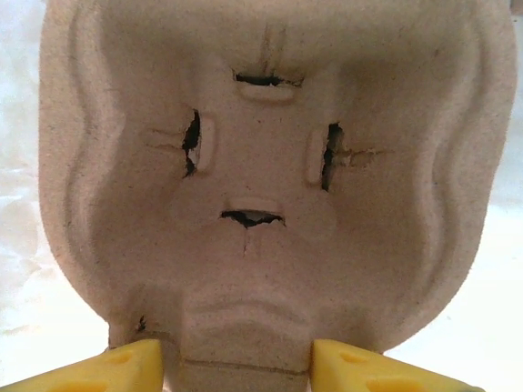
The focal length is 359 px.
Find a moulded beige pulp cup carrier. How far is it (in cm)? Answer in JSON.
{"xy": [262, 137], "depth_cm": 11.9}
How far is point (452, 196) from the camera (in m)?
0.082
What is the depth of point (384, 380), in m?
0.070
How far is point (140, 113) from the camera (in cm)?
9.3
